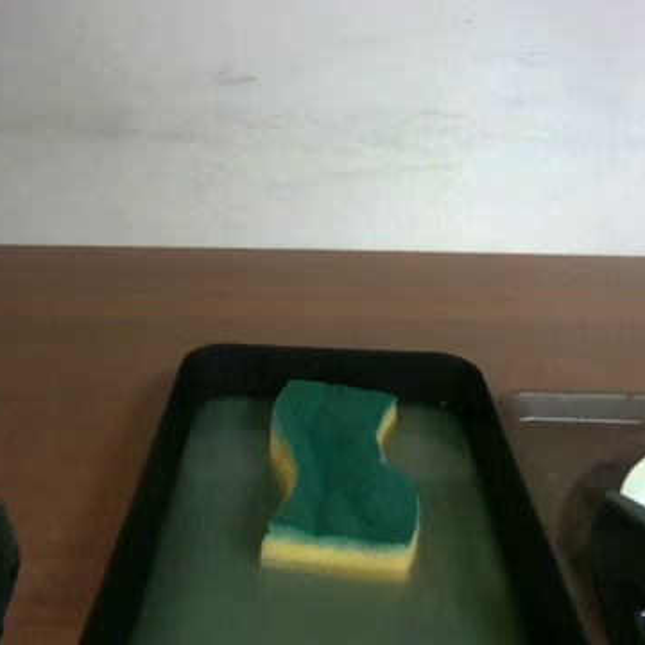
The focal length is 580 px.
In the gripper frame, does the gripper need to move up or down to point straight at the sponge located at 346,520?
Down.
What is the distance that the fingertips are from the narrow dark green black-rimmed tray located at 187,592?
19.6 cm.
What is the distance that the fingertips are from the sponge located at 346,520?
18.2 cm.
